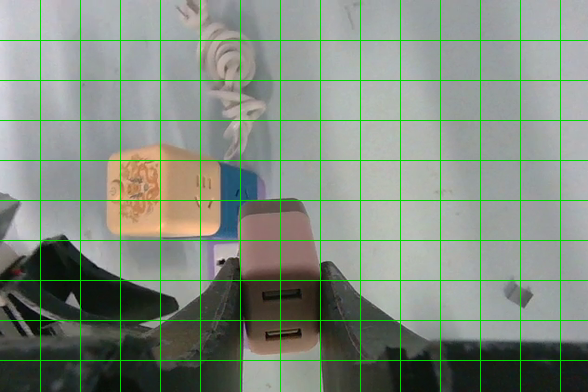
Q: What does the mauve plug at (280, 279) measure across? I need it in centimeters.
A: approx. 2.5 cm
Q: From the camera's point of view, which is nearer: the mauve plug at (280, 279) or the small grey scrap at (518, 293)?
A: the mauve plug
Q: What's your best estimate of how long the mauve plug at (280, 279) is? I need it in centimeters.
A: approx. 5.6 cm
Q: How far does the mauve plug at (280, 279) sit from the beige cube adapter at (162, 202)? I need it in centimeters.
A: approx. 14.5 cm
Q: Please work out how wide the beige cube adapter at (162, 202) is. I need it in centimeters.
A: approx. 5.7 cm
